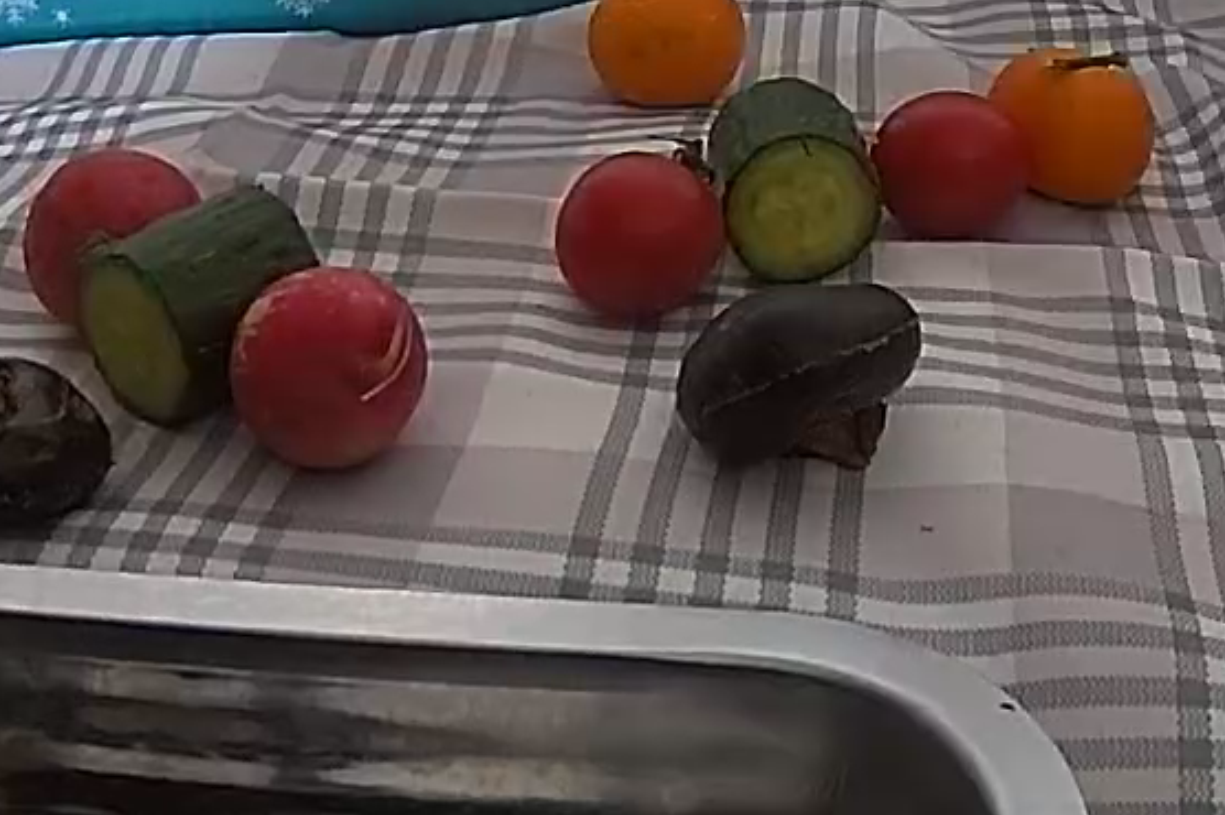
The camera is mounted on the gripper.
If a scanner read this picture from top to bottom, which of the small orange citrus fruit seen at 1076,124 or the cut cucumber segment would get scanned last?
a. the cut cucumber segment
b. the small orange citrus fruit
a.

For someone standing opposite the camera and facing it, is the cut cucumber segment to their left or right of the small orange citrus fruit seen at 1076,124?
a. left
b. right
b.

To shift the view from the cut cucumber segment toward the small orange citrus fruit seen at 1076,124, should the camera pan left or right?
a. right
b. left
a.

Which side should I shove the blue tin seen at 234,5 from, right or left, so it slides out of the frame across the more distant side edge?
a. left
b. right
a.

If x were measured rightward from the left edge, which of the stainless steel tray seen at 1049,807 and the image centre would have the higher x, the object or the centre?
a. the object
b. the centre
a.

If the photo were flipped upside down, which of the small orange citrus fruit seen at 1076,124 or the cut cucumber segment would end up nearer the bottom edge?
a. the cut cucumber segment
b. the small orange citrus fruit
b.

